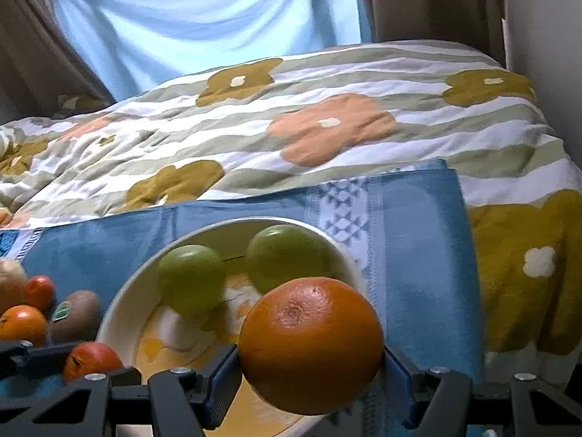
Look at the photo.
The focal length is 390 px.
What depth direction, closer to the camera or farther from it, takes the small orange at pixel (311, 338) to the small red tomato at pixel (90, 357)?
farther
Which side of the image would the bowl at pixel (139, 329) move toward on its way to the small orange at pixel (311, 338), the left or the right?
right
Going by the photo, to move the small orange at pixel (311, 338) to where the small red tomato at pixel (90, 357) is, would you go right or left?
left
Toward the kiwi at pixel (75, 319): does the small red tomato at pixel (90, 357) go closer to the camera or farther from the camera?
farther
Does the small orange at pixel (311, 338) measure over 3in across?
no
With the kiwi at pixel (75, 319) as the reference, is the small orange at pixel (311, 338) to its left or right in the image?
right
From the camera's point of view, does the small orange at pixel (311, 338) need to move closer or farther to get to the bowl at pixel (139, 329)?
farther
